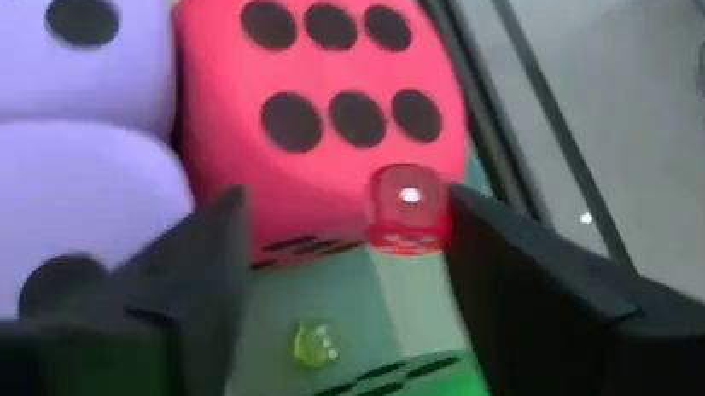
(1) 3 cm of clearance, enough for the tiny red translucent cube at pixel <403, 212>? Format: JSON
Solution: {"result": true}
